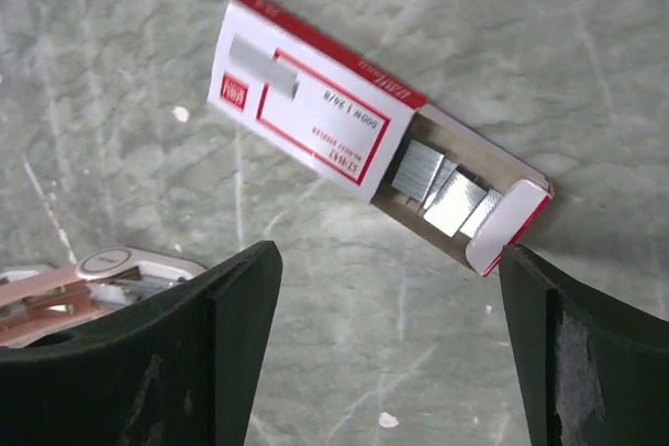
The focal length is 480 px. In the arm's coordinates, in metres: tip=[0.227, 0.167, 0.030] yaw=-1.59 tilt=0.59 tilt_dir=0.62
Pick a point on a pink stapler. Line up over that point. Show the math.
Pink stapler: pixel (33, 301)
Spot straight below the gripper: (410, 229)
Gap right in the image ≈ -0.169 m
Gap up in the image ≈ -0.052 m
Image right, in the arm's axes = (cos(yaw), sin(yaw)) = (cos(-1.59), sin(-1.59)) = (-0.019, -1.000)
Image up, in the arm's axes = (-sin(yaw), cos(yaw)) = (1.000, -0.019)
Move = gap right × image right + gap up × image up = -0.169 × (-0.019, -1.000) + (-0.052) × (1.000, -0.019) = (-0.049, 0.170) m
Target = tip + move = (0.227, 0.167) + (-0.049, 0.170) = (0.178, 0.337) m
Length of the move = √((-0.049)² + 0.170²) = 0.177 m
Already lined up (within 0.02 m)? 0.177 ≥ 0.02, so no
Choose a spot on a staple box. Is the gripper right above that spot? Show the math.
Staple box: pixel (311, 98)
Spot straight below the gripper: (410, 229)
Gap right in the image ≈ -0.031 m
Gap up in the image ≈ 0.044 m
Image right, in the arm's axes = (cos(yaw), sin(yaw)) = (cos(-1.59), sin(-1.59)) = (-0.019, -1.000)
Image up, in the arm's axes = (-sin(yaw), cos(yaw)) = (1.000, -0.019)
Move = gap right × image right + gap up × image up = -0.031 × (-0.019, -1.000) + 0.044 × (1.000, -0.019) = (0.045, 0.030) m
Target = tip + move = (0.227, 0.167) + (0.045, 0.030) = (0.272, 0.197) m
Length of the move = √(0.045² + 0.030²) = 0.054 m
Lined up (within 0.02 m)? 0.054 ≥ 0.02, so no
